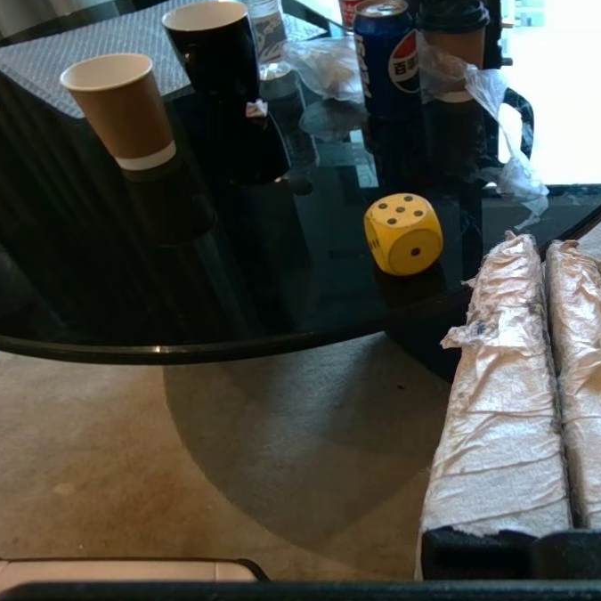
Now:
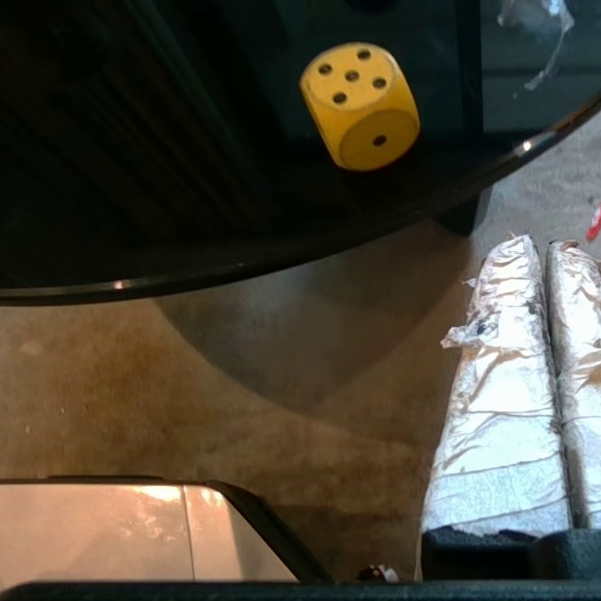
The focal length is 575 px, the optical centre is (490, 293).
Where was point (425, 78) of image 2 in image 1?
[446, 224]
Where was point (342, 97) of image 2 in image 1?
[393, 221]
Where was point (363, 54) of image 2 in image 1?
[408, 198]
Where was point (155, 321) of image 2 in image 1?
[183, 464]
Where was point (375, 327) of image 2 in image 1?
[385, 469]
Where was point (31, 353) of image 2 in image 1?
[62, 494]
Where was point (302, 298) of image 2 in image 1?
[320, 444]
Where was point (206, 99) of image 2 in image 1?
[293, 235]
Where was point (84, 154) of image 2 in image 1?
[204, 267]
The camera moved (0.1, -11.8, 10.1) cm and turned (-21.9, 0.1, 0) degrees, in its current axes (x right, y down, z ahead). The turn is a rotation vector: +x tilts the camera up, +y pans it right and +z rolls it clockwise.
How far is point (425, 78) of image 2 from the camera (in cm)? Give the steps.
Same point in image 1: (446, 224)
Lens distortion: small
Corrected for the turn = (446, 224) rotated by (21.9, -0.1, 0) degrees = (439, -22)
Disparity in y = -22 - 78 = -100 px
Pixels from centre = -22 - 293 = -315 px
Depth = (focal length × move down - pixels from centre × move ahead) / disparity = (575 × (-11.8) - (-315) × 10.1) / (-100) = (-6785 - (-3181.5)) / (-100) = -3603.5 / (-100) = 36.0 cm
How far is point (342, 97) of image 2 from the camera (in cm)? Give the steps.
Same point in image 1: (393, 221)
Lens distortion: small
Corrected for the turn = (393, 221) rotated by (21.9, -0.1, 0) degrees = (379, -26)
Disparity in y = -26 - 97 = -123 px
Pixels from centre = -26 - 293 = -319 px
Depth = (focal length × move down - pixels from centre × move ahead) / disparity = (575 × (-11.8) - (-319) × 10.1) / (-123) = (-6785 - (-3221.9)) / (-123) = -3563.1 / (-123) = 29.0 cm
